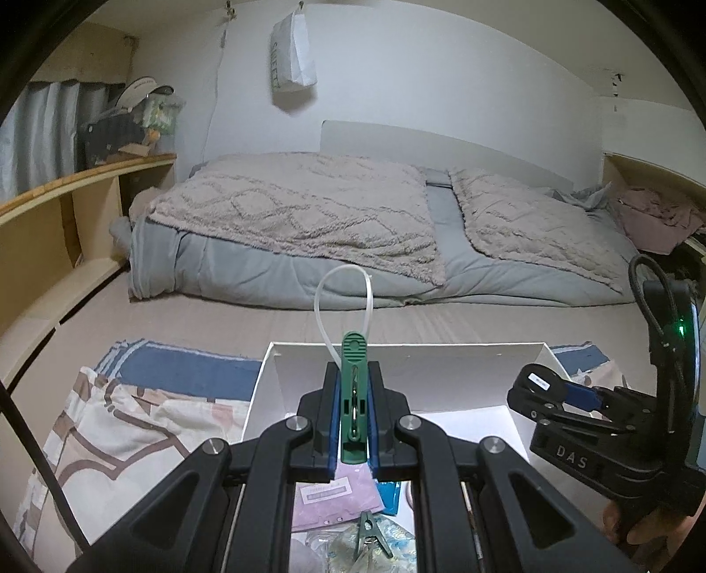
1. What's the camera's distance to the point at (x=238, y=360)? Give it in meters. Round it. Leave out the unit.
0.36
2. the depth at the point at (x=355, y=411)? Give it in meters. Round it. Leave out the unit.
0.09
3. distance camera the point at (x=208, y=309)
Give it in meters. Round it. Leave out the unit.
0.50
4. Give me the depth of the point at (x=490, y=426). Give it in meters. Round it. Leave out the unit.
0.29
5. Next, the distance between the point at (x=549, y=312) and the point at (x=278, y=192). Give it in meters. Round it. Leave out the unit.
0.74
